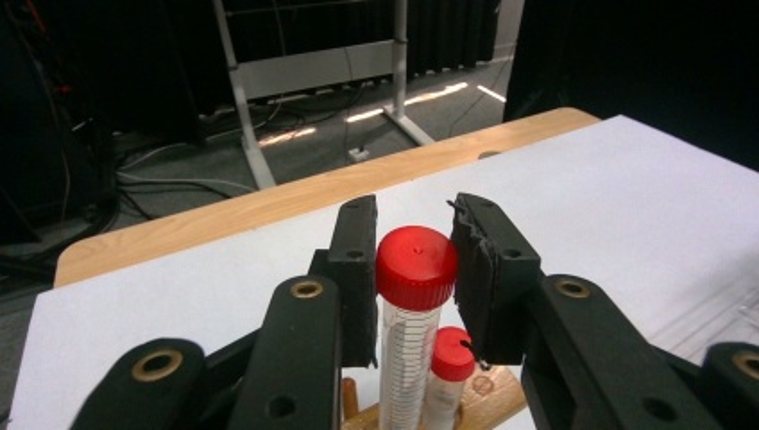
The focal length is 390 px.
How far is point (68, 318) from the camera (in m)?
0.333
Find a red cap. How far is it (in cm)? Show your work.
Position in the image: (451, 355)
Endpoints: (452, 326), (452, 380)
Apparent span = 380 - 326 = 54 px
Actual span: about 2.2 cm
Depth = focal length * actual span / apparent span = 390 * 2.2 / 54 = 15.9 cm
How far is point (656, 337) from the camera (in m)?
0.314
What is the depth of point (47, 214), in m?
1.272
